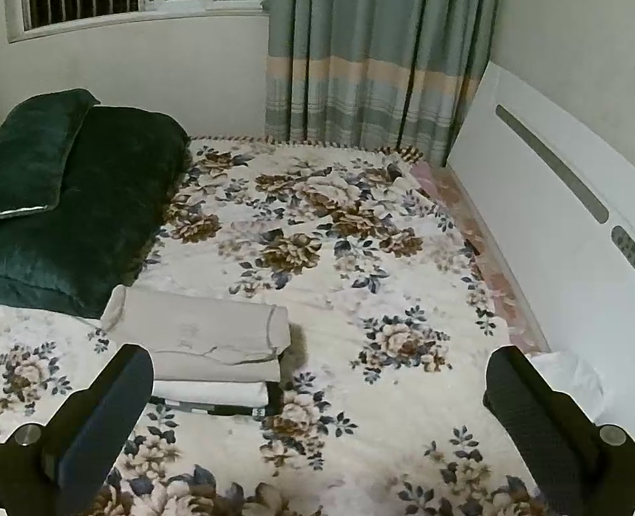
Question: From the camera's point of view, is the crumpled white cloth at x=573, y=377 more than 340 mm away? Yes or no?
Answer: yes

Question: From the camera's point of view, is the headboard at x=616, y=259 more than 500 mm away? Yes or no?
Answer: yes

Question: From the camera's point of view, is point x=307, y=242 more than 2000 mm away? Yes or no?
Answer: no

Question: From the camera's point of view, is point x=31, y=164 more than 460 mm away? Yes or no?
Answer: yes

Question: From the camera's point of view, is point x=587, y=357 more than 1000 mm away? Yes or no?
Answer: no

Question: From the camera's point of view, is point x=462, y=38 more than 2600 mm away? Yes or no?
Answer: no

